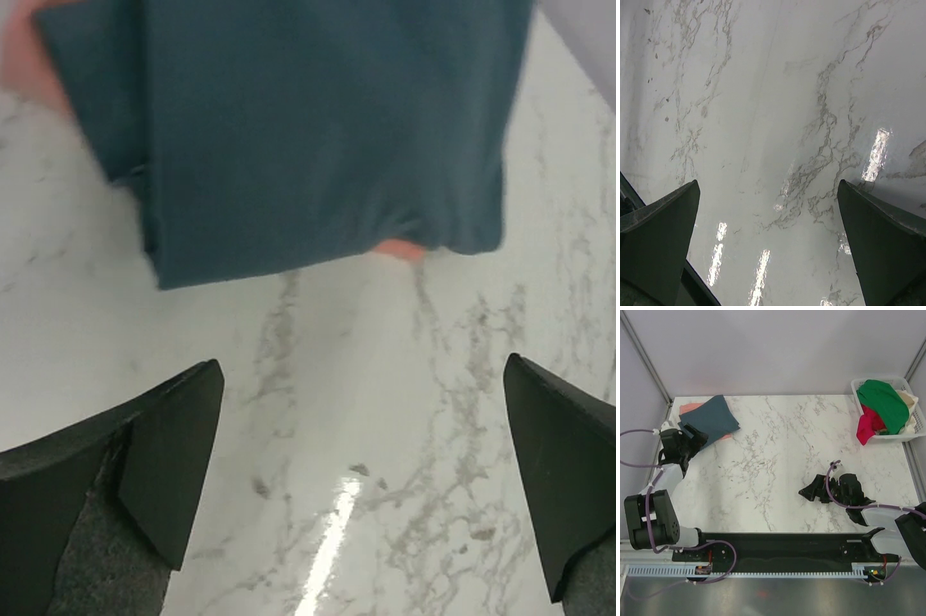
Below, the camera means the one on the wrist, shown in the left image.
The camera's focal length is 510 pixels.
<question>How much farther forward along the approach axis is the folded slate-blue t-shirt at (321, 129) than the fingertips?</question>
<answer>0.123 m</answer>
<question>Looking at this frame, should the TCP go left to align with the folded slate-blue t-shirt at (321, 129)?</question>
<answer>yes</answer>
